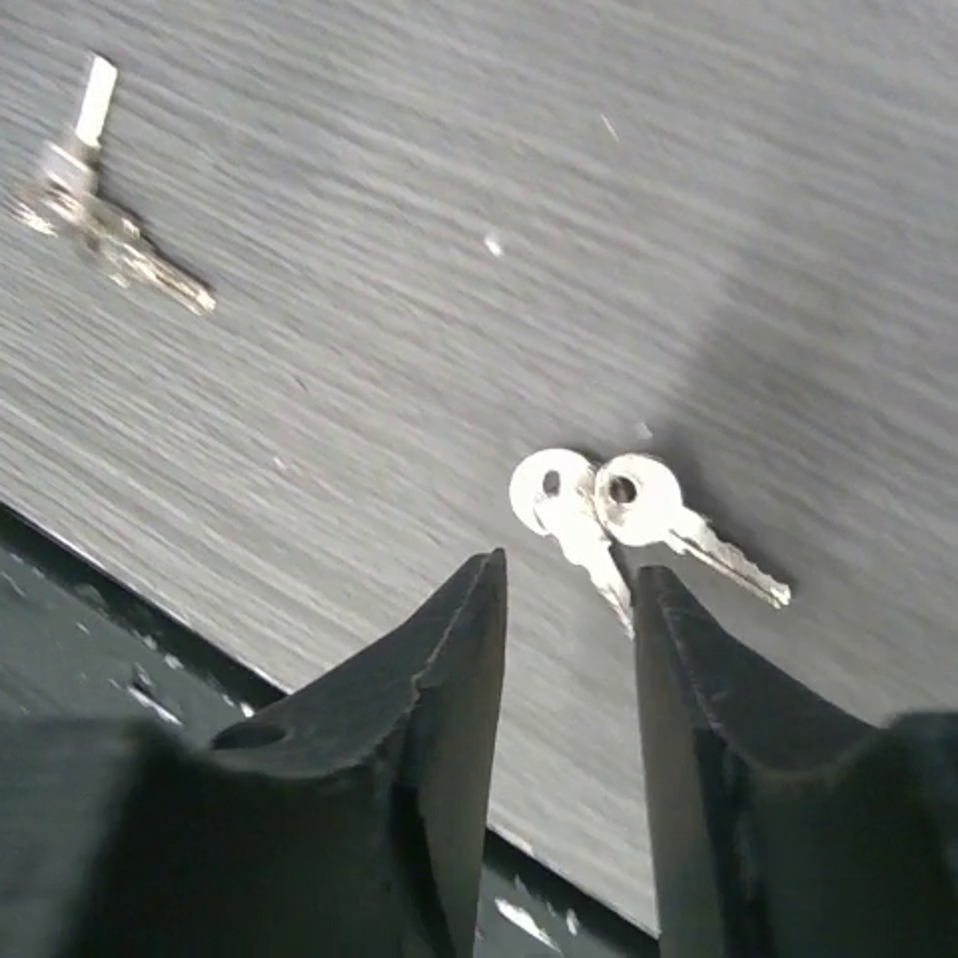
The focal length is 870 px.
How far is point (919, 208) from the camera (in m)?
0.150
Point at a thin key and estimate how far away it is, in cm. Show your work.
Pixel: (114, 240)
Edge pixels: (90, 216), (185, 307)
Apparent size = sqrt((185 - 90)^2 + (307 - 216)^2) = 132 px
Physical size ≈ 3.4 cm
Distance = focal length * physical size / apparent size = 870 * 3.4 / 132 = 22.4 cm
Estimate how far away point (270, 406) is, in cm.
20.8
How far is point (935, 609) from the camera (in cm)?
16.3
